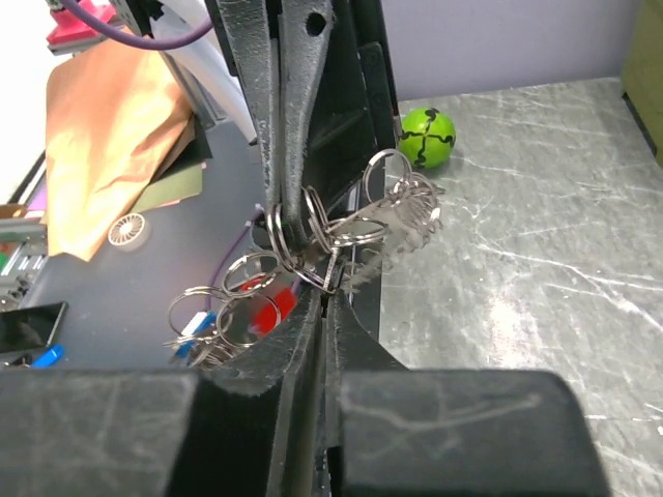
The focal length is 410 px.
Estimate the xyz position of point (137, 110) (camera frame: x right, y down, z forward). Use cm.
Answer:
(-36.3, -24.5, 72.6)

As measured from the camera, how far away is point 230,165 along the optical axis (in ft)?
2.25

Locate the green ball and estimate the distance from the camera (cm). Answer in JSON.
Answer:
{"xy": [428, 138], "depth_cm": 53.3}

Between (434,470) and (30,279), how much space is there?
2.571ft

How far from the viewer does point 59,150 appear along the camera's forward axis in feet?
2.31

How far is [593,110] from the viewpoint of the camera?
23.28 inches

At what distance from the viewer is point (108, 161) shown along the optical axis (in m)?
0.69

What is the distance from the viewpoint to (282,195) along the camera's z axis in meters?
0.14

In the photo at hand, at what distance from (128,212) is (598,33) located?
0.79 meters

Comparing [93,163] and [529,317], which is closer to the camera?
[529,317]

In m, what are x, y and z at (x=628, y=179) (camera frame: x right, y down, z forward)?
(0.367, -0.085, 0.511)

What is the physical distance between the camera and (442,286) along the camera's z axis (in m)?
0.48

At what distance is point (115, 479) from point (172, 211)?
0.68m

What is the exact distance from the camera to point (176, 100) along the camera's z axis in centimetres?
74.0

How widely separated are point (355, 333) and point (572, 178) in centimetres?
53.7

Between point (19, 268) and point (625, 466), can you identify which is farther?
point (19, 268)

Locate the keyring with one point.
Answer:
(414, 212)

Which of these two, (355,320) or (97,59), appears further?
(97,59)

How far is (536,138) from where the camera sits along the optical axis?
0.58 m

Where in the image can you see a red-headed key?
[271, 311]
